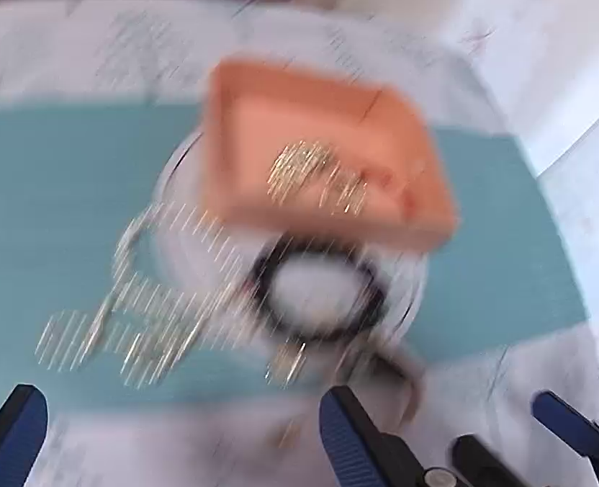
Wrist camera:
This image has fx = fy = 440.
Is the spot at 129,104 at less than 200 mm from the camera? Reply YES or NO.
NO.
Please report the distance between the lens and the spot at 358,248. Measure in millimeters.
321 mm.
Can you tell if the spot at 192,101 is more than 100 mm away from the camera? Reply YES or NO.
YES.
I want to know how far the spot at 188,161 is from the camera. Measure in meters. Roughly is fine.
0.31 m.
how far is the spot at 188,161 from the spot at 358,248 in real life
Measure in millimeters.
138 mm.
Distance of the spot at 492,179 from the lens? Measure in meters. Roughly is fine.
0.46 m.
